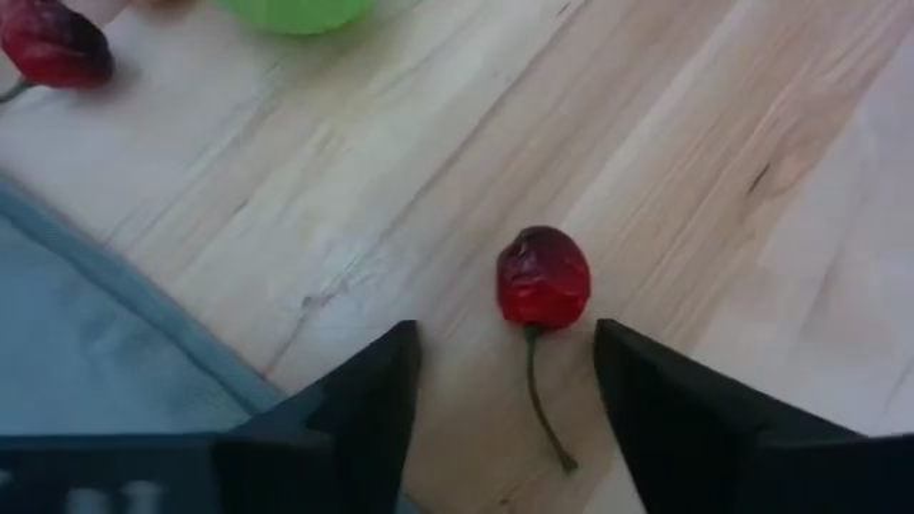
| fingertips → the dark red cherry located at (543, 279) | 19 mm |
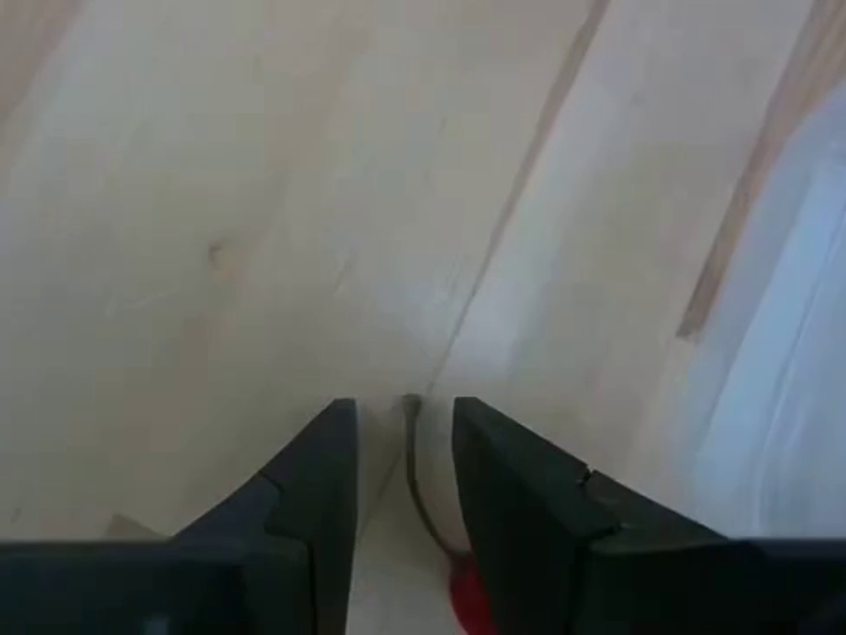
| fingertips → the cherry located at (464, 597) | 37 mm |
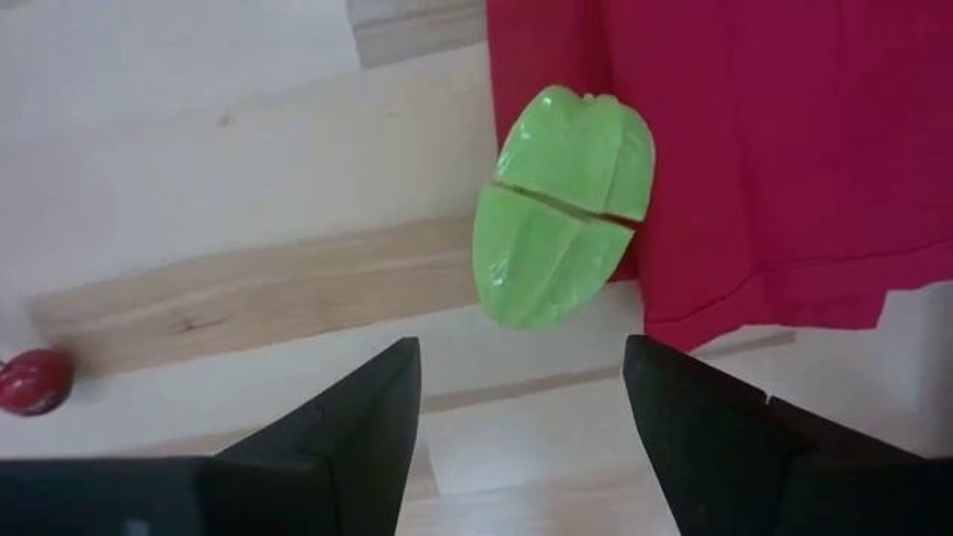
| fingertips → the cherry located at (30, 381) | 187 mm |
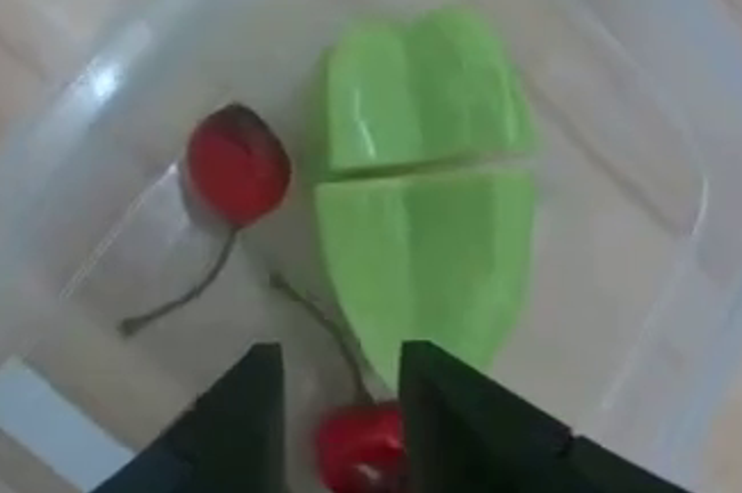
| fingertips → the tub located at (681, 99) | 155 mm |
